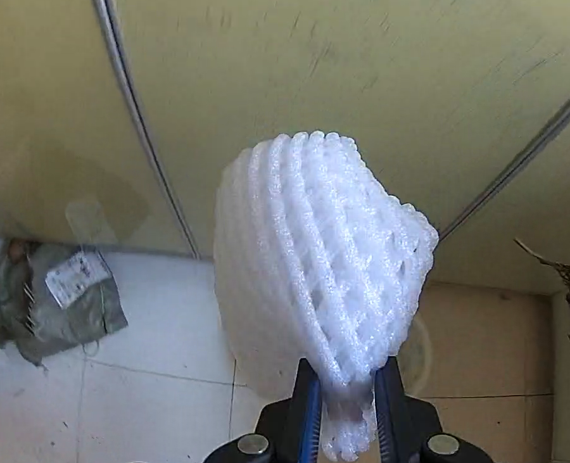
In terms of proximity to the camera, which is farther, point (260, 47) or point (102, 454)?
point (102, 454)

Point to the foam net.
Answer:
[321, 270]

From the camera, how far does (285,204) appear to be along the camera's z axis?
11.2 cm

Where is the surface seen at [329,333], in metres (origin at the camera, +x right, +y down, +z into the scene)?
(0.011, 0.027, 0.099)

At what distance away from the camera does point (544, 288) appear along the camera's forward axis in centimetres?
63.8

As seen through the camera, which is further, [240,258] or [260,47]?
[260,47]

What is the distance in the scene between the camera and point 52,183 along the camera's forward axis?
0.480 metres

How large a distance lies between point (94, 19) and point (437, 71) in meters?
0.263

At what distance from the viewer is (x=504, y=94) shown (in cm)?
26.3

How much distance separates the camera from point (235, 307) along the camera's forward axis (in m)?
0.123

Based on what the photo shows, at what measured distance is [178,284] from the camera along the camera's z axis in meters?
0.667

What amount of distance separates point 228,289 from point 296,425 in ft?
0.179

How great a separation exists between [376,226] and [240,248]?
4.1cm

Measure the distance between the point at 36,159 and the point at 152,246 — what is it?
278 mm

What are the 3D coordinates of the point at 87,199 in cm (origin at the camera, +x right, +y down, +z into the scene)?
(-29.2, -5.2, 52.0)

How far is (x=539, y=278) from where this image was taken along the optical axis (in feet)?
1.962

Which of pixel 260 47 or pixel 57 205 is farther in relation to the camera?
pixel 57 205

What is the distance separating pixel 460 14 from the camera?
8.20 inches
